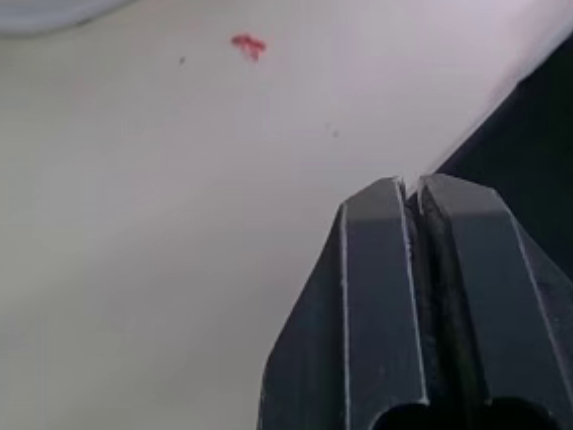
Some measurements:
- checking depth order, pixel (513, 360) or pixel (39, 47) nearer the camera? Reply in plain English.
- In this photo, of pixel (513, 360) and pixel (39, 47), the one closer to the camera is pixel (513, 360).
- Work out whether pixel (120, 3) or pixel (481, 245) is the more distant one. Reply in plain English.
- Comparing pixel (481, 245) and pixel (120, 3), the more distant object is pixel (120, 3).
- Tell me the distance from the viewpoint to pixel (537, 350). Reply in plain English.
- The range from the camera to pixel (537, 350) is 6.4 cm.
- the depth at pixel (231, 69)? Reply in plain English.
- Measured from the camera, pixel (231, 69) is 26.4 cm away.
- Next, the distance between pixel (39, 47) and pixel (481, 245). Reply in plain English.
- Pixel (481, 245) lies at a distance from pixel (39, 47) of about 22.0 cm.
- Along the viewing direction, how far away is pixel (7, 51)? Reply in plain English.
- Seen from the camera, pixel (7, 51) lies at a depth of 26.0 cm.
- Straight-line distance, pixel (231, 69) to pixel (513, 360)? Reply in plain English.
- Measured point to point, pixel (231, 69) and pixel (513, 360) are 21.3 cm apart.
